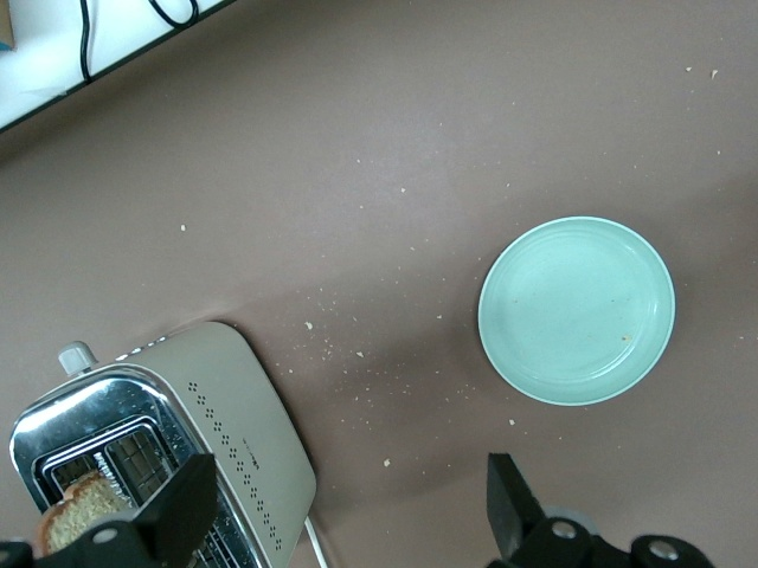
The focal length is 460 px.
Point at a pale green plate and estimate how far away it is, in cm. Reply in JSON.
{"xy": [577, 298], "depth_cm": 48.4}
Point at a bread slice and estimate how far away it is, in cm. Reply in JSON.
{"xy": [90, 497], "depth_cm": 35.7}
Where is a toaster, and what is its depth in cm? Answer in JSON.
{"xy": [191, 393], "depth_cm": 37.1}
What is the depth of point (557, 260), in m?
0.478
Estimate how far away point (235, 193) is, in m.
0.497
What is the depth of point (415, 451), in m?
0.528
